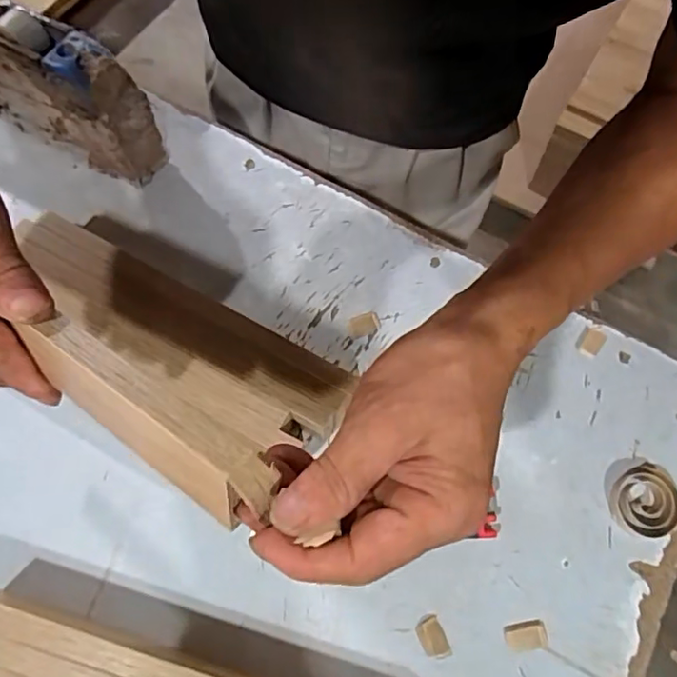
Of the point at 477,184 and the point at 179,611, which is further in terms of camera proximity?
the point at 477,184

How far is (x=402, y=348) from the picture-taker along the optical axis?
0.784 feet

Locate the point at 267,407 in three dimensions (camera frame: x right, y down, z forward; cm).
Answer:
(-5.1, 4.9, 41.9)

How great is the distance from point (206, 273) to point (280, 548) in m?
0.334

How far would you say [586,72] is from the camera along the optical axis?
1306 millimetres

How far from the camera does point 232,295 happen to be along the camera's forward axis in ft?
1.654

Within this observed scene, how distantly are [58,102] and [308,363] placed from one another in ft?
0.985

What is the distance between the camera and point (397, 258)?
524mm

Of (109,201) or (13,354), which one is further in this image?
(109,201)

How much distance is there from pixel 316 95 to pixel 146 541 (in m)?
0.417

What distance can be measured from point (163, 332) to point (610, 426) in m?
0.366

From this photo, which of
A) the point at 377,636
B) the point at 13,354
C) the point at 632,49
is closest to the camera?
the point at 13,354

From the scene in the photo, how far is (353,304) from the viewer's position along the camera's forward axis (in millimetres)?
503

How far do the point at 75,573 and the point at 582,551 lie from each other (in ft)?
1.221

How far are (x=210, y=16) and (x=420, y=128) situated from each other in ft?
0.779

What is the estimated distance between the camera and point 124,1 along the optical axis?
6.201 feet

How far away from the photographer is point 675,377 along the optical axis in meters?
0.487

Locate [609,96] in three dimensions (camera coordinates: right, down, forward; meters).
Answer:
(0.659, -0.587, 1.356)

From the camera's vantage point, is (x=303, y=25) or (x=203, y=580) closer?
(x=203, y=580)

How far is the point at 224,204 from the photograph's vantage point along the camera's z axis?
543 mm

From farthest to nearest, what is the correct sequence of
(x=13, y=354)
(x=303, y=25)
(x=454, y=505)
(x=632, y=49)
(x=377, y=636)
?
(x=632, y=49), (x=303, y=25), (x=377, y=636), (x=13, y=354), (x=454, y=505)

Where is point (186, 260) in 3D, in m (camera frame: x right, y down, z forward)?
(-0.136, -0.070, 0.520)

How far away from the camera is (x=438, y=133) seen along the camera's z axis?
0.562m
